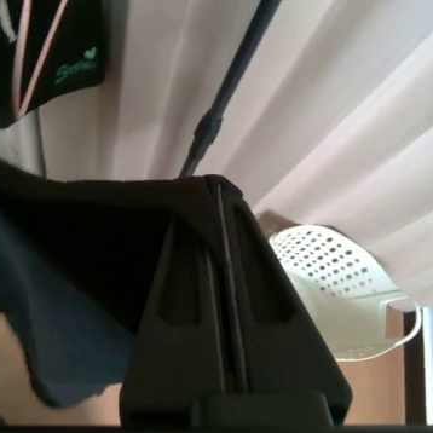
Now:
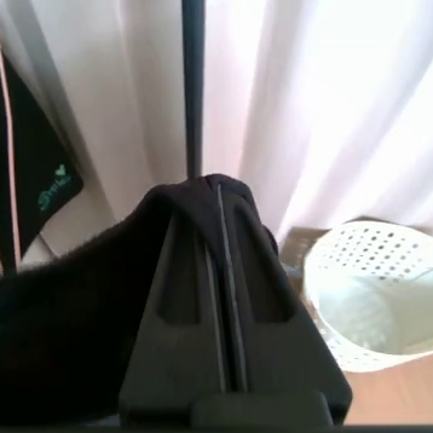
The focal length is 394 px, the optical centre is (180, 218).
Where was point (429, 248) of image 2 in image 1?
[375, 277]
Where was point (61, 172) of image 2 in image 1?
[90, 55]
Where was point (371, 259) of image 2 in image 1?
[321, 268]
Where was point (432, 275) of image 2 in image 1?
[367, 300]
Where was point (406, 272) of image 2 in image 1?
[346, 291]
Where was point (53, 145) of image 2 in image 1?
[97, 24]
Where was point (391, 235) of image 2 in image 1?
[348, 252]
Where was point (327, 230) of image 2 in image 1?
[296, 224]
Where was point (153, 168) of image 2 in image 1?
[172, 94]
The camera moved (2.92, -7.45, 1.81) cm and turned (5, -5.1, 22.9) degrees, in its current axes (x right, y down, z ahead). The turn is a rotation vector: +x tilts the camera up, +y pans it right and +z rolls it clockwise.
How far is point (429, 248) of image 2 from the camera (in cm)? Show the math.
Same point in image 1: (375, 277)
Lens distortion: small
Corrected for the turn = (375, 277) rotated by (-5, 5.1, -22.9) degrees = (437, 222)
Disparity in y = 222 - 248 = -26 px
Pixels from centre = 222 - 218 = 4 px
Depth = (focal length * move down - pixels from centre * move ahead) / disparity = (394 * (-7.45) - 4 * 1.81) / (-26) = (-2935.3 - 7.24) / (-26) = -2942.54 / (-26) = 113.2 cm
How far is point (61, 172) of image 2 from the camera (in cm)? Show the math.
Same point in image 1: (90, 55)
Lens distortion: small
Corrected for the turn = (90, 55) rotated by (-5, 5.1, -22.9) degrees = (81, 134)
Disparity in y = 134 - 172 = -38 px
Pixels from centre = 134 - 218 = -84 px
Depth = (focal length * move down - pixels from centre * move ahead) / disparity = (394 * (-7.45) - (-84) * 1.81) / (-38) = (-2935.3 - (-152.04)) / (-38) = -2783.26 / (-38) = 73.2 cm
